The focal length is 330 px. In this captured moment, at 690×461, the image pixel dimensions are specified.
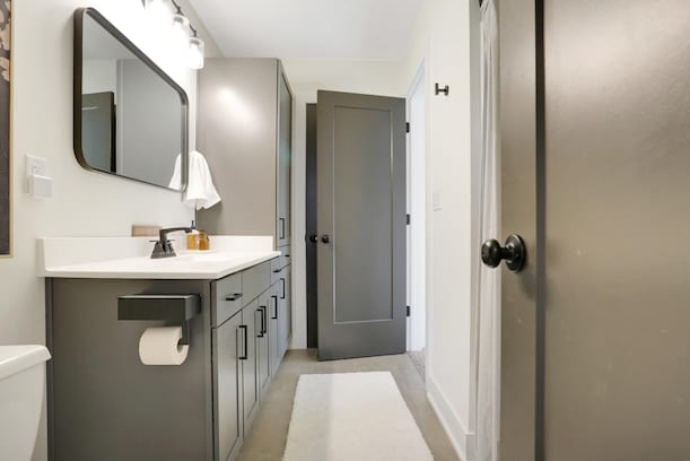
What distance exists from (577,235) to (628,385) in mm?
176

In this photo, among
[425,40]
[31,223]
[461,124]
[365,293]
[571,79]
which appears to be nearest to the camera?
[571,79]

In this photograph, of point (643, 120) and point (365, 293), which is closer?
point (643, 120)

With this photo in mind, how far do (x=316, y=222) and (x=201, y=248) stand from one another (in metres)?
0.98

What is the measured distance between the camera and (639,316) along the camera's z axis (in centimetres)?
34

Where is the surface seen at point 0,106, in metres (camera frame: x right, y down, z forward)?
(-0.96, -0.35, 0.92)

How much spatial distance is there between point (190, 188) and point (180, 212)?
0.17m

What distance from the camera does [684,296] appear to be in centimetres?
30

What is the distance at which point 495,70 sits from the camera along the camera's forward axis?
108 centimetres

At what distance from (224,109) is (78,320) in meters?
1.66

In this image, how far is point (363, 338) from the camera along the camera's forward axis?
2687 mm

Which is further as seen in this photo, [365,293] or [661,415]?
[365,293]

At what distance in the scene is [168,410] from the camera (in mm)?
1108

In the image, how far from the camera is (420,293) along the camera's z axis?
2.94 metres

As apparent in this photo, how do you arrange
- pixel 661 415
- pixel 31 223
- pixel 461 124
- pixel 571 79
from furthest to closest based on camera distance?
pixel 461 124
pixel 31 223
pixel 571 79
pixel 661 415

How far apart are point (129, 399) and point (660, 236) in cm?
140

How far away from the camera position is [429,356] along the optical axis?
2.06 m

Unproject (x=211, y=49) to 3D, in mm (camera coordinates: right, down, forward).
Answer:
(-1055, -1434, 2590)

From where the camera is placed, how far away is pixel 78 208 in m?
1.25

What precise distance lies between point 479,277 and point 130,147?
5.45 ft

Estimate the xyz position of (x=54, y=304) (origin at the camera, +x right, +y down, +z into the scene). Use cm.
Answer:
(-98, 25, 111)

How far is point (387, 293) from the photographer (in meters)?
2.75

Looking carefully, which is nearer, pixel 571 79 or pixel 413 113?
pixel 571 79
